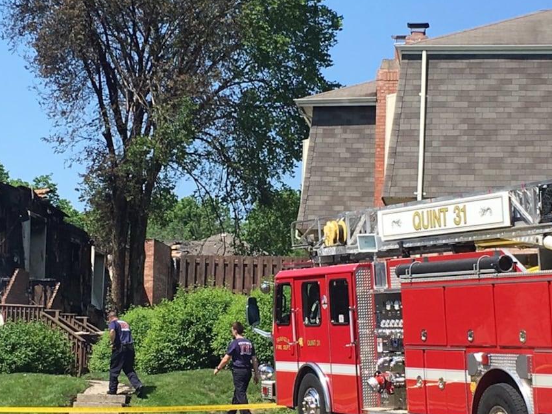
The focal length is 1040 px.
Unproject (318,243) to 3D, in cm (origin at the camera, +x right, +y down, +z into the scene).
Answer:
(63, 54, 1565)

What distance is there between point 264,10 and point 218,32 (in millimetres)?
4302

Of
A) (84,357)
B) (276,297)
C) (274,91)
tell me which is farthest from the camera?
(274,91)

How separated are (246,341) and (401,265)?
5.34m

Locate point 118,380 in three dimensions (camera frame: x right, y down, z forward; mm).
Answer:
(-3098, 3414, 20345)

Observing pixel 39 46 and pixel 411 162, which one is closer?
pixel 411 162

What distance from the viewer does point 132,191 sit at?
32966 mm

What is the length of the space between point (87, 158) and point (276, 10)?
884 cm

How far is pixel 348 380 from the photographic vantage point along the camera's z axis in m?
13.9

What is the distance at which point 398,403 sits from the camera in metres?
13.5

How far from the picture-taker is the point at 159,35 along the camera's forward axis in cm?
3410

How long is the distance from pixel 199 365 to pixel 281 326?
7353mm

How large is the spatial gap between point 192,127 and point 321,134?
26.4ft

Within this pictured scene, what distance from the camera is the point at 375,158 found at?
981 inches

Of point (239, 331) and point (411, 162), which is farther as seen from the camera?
point (411, 162)

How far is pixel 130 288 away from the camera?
34123mm

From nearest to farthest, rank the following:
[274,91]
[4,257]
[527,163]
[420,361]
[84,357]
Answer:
[420,361], [527,163], [84,357], [4,257], [274,91]

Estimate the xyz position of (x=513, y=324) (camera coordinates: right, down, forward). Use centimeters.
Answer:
(248, 123, 1102)

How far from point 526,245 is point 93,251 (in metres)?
32.7

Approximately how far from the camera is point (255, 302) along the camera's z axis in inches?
623

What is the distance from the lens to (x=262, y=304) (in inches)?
891

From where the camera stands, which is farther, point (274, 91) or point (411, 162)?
point (274, 91)

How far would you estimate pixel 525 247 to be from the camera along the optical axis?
12.0m
